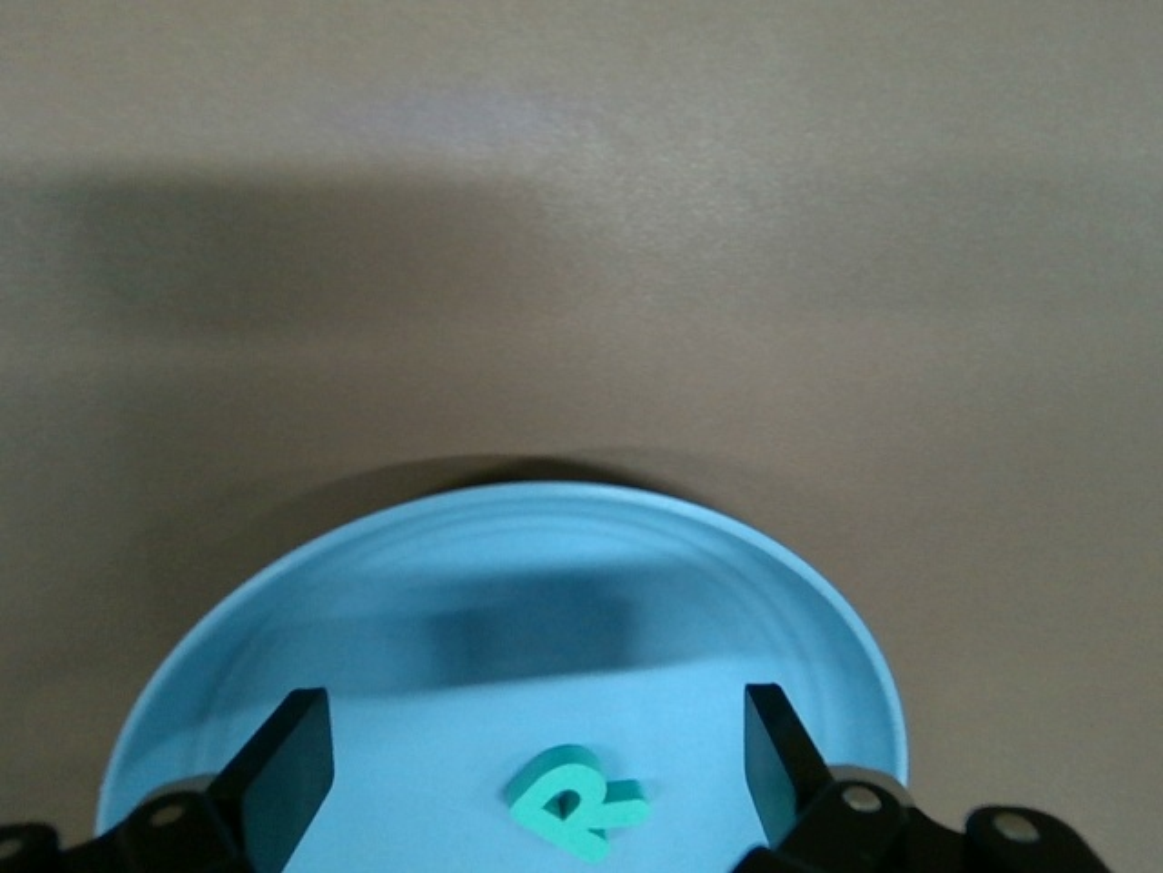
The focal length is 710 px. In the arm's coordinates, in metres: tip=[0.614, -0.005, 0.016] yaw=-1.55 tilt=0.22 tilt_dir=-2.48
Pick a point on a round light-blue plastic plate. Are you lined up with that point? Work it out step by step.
Round light-blue plastic plate: pixel (362, 619)
Spot straight below the gripper: (534, 656)
Error right in the picture ≈ -0.041 m
Error up in the picture ≈ 0.016 m
Picture right, in the arm's axes = (cos(yaw), sin(yaw)) = (cos(-1.55), sin(-1.55)) = (0.021, -1.000)
Picture up, in the arm's axes = (-sin(yaw), cos(yaw)) = (1.000, 0.021)
Move = error right × picture right + error up × picture up = -0.041 × (0.021, -1.000) + 0.016 × (1.000, 0.021) = (0.015, 0.041) m
New position = tip + move = (0.614, -0.005) + (0.015, 0.041) = (0.629, 0.036) m
Length of the move = √(0.015² + 0.041²) = 0.044 m
Lined up (within 0.02 m)? 0.044 ≥ 0.02, so no
